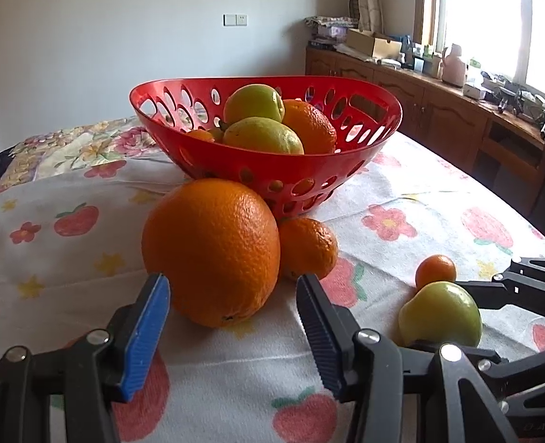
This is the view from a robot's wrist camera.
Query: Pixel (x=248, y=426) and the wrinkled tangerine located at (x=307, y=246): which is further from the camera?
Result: the wrinkled tangerine located at (x=307, y=246)
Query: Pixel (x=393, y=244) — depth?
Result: 244 millimetres
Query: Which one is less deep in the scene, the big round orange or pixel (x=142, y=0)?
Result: the big round orange
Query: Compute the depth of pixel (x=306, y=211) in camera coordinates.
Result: 263 millimetres
